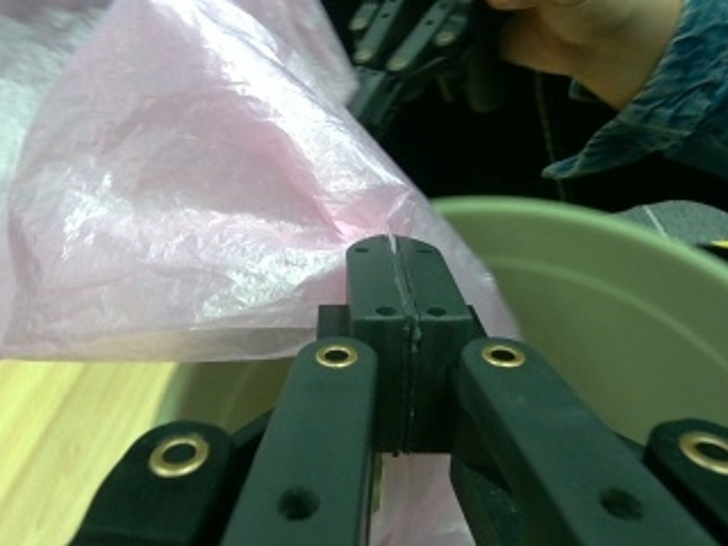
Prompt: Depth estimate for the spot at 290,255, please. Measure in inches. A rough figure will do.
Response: 6 inches

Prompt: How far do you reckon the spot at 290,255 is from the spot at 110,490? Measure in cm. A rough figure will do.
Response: 11 centimetres

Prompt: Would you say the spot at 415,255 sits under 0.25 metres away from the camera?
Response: yes

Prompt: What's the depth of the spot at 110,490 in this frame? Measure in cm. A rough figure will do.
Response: 5 centimetres

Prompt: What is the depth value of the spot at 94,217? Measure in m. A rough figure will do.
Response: 0.18 metres

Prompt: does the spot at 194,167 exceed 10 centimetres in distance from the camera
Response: yes

